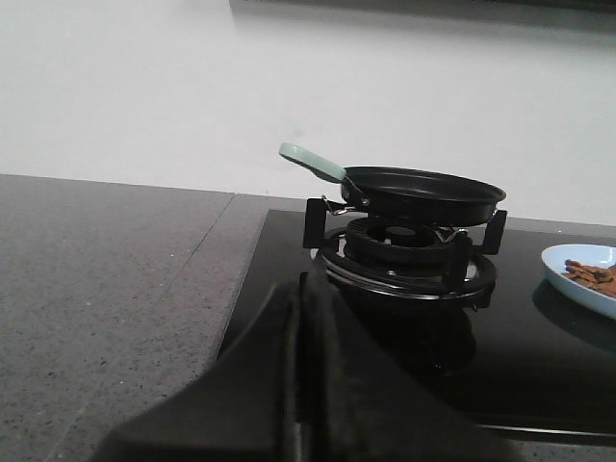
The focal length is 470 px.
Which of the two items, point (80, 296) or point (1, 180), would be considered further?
point (1, 180)

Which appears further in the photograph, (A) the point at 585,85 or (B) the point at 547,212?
(B) the point at 547,212

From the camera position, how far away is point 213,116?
28.20 inches

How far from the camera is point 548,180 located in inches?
29.26

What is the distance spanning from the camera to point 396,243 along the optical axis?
0.454 m

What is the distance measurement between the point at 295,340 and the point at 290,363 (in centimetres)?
1.5

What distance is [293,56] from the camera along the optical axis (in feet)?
2.268

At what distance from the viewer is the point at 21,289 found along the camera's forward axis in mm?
375

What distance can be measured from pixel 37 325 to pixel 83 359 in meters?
0.059

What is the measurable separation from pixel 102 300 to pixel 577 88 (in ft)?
2.290

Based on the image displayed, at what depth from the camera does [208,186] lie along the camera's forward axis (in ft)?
2.451

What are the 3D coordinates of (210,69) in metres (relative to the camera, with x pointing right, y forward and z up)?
(-0.145, 0.697, 0.206)

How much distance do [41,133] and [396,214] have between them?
1.946 feet

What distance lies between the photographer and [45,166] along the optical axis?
73.8cm

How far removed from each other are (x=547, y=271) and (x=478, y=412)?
8.91 inches

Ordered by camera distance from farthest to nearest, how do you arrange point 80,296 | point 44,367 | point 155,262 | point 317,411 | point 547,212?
point 547,212 → point 155,262 → point 80,296 → point 44,367 → point 317,411

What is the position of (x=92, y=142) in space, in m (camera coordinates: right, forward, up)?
(-0.331, 0.727, 0.102)

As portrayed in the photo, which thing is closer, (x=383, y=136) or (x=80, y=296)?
(x=80, y=296)

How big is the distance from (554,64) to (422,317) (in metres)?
0.515

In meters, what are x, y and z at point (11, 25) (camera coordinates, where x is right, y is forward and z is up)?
(-0.426, 0.680, 0.264)

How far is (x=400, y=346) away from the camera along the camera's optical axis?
329 millimetres

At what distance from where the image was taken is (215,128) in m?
0.721

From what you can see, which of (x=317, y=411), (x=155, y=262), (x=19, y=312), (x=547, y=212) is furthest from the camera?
(x=547, y=212)
